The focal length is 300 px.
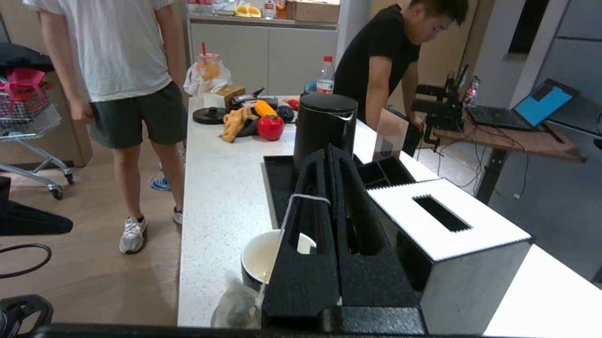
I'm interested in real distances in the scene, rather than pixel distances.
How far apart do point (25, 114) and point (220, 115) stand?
4.652 feet

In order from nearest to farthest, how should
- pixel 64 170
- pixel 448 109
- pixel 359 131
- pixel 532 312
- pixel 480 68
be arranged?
pixel 532 312
pixel 359 131
pixel 448 109
pixel 64 170
pixel 480 68

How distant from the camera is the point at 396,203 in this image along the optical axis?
1.133 feet

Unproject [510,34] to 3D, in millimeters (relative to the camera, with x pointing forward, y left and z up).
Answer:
(2779, -1918, 1237)

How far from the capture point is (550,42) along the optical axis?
1418 millimetres

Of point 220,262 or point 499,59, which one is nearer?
point 220,262

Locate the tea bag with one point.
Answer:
(235, 307)

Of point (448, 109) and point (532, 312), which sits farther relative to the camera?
point (448, 109)

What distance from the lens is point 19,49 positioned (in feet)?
5.920

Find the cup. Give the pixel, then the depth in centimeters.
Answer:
(261, 256), 37.0 centimeters

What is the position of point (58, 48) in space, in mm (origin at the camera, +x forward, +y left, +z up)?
(1179, 960, 470)

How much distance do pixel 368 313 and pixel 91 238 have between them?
201.1 cm

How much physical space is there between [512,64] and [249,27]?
8.363 ft

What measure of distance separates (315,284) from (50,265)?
1915mm

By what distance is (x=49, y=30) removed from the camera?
3.767 feet

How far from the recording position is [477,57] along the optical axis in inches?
108.57

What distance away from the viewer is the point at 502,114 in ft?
4.501

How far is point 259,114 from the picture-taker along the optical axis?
1.016 m

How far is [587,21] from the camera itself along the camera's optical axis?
4.190ft
